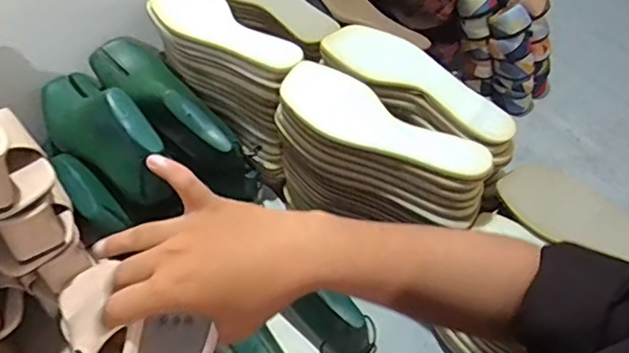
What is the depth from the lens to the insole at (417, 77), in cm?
60.8
